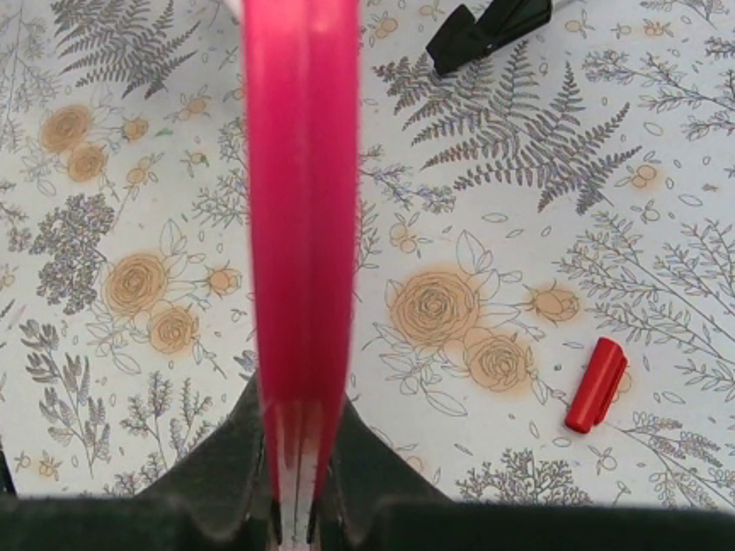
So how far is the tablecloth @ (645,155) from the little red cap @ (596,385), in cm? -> About 12.7 cm.
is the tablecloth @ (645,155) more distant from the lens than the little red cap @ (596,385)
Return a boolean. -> True
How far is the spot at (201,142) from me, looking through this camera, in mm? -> About 414 mm.
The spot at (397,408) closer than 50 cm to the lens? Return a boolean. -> True
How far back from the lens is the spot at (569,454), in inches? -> About 11.5 in.
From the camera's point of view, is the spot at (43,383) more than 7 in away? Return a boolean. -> True
